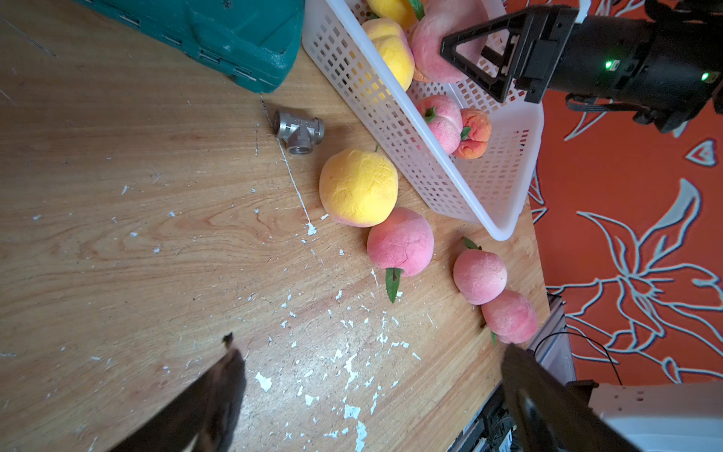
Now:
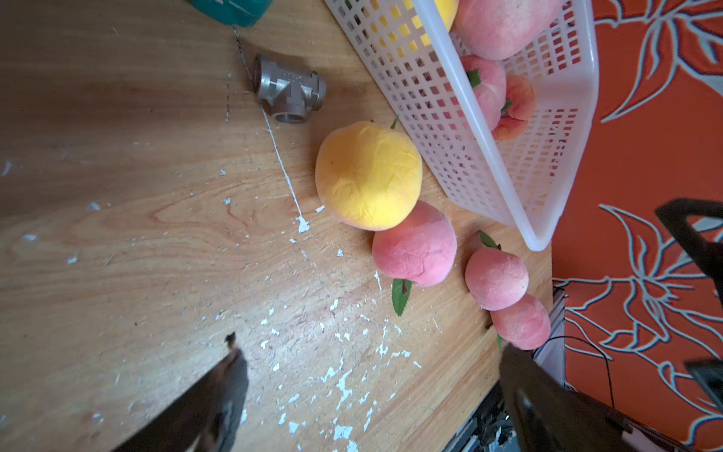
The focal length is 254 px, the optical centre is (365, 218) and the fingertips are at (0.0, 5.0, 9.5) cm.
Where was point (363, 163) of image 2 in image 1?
[352, 174]
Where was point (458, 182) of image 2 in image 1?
[433, 192]
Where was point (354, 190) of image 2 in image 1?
[347, 194]
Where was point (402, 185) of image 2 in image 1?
[381, 188]
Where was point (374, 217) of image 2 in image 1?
[363, 213]
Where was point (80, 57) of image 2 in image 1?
[168, 120]
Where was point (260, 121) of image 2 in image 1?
[278, 154]
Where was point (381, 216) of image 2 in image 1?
[368, 212]
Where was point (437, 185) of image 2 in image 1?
[419, 198]
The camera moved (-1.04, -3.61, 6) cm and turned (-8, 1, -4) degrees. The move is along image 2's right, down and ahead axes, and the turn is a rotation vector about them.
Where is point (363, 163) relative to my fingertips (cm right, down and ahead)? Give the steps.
Match in image 1: (352, 174)
Lens distortion: small
With the camera's turn undone = (352, 174) rotated by (8, -1, 4) degrees = (351, 135)
Parallax in y = 135 - 163 = -28 px
Pixels from centre = 135 - 218 = -83 px
Depth = (focal length * move down - pixels from centre * move ahead) / parallax = (254 * (-3.61) - (-83) * 6) / (-28) = (-916.94 - (-498)) / (-28) = -418.94 / (-28) = 15.0 cm
Right of the camera = (x - centre x) * depth / focal length = (363 - 365) * 15.0 / 254 = -0.1 cm
Down from the camera = (y - centre y) * depth / focal length = (163 - 218) * 15.0 / 254 = -3.2 cm
Offset = (right, down, depth) - fingertips = (-0.1, -3.2, 15.0) - (0.0, 5.0, 9.5) = (-0.1, -8.2, 5.5) cm
If I closed now, would that point be between the fingertips? no
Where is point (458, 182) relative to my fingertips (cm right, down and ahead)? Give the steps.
Match in image 1: (433, 192)
Lens distortion: small
With the camera's turn undone = (433, 192) rotated by (8, -1, 4) degrees = (433, 160)
Parallax in x = 433 - 458 = -25 px
Pixels from centre = 433 - 365 = 68 px
Depth = (focal length * move right - pixels from centre * move ahead) / parallax = (254 * (-1.04) - 68 * 6) / (-25) = (-264.16 - 408) / (-25) = -672.16 / (-25) = 26.9 cm
Right of the camera ≈ 9.8 cm
Down from the camera ≈ -3.6 cm
Offset = (right, down, depth) - fingertips = (9.8, -3.6, 26.9) - (0.0, 5.0, 9.5) = (9.8, -8.6, 17.4) cm
If I closed now, would that point be between the fingertips? no
